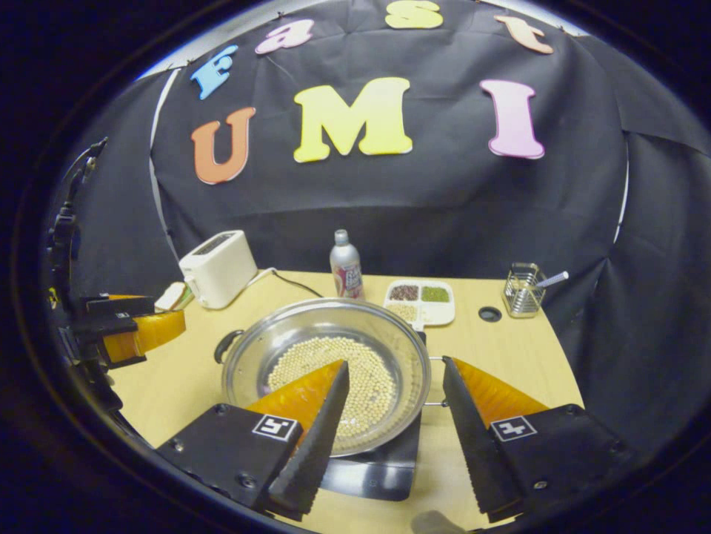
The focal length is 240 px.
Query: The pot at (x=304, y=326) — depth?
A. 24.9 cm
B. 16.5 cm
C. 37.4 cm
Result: C. 37.4 cm
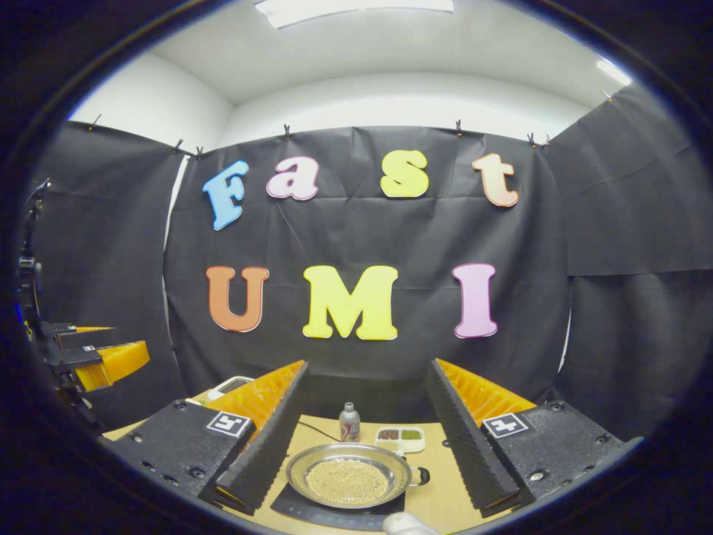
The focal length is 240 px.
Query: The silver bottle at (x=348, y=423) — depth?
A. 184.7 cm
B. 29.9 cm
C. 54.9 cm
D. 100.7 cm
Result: C. 54.9 cm
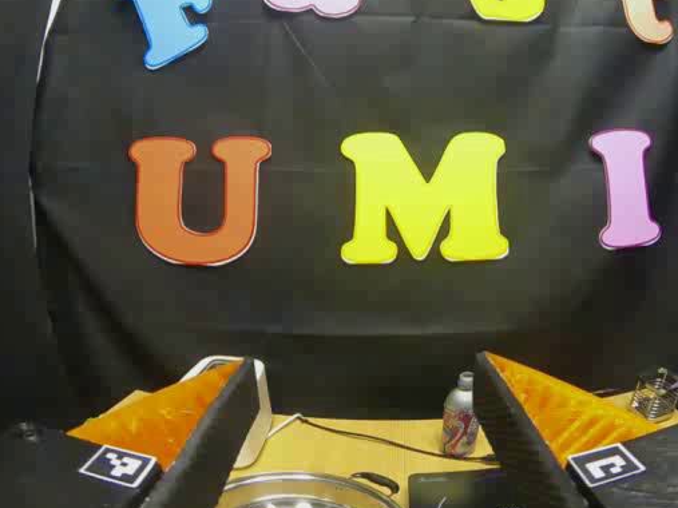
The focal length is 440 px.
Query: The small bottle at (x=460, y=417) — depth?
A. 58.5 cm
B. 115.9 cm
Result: A. 58.5 cm
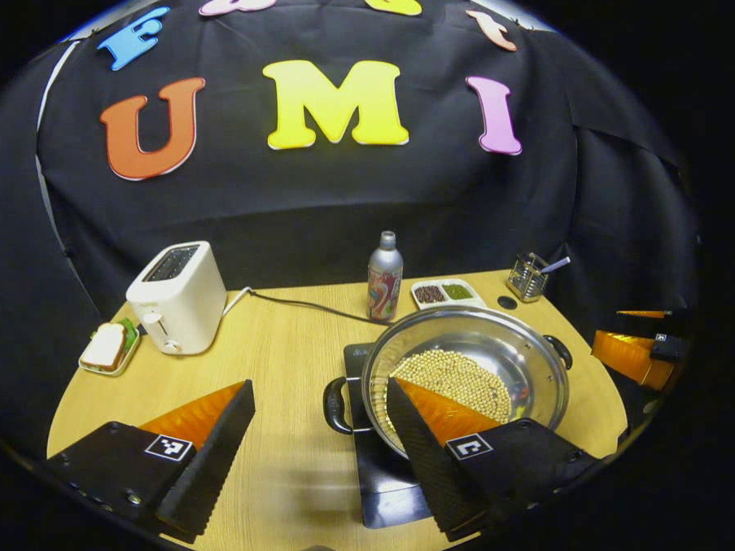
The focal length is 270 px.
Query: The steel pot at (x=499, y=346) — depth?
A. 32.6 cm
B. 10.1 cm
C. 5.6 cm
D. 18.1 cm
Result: A. 32.6 cm
